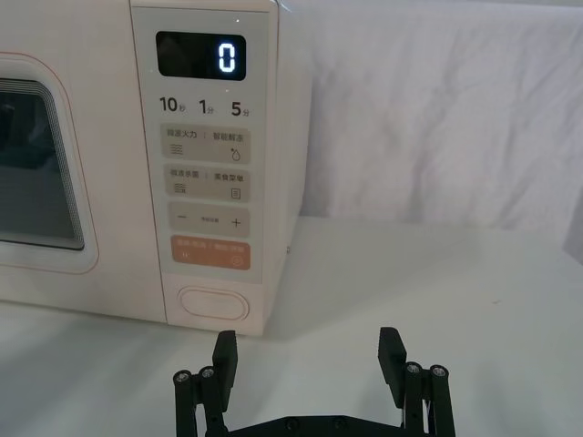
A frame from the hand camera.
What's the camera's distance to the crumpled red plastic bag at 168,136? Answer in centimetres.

not in the image

Can the camera see the orange key right now? Return a boolean.

true

how far apart the button at 211,303 and point 491,46
Answer in centimetres.

51.3

What is the depth separation between point 193,79 and point 501,317, the farther of the two? Answer in centimetres.

14.1

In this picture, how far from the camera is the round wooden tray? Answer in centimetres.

round wooden tray not visible

In terms of distance from the camera, does point 157,274 exceed point 31,304? Return a boolean.

false

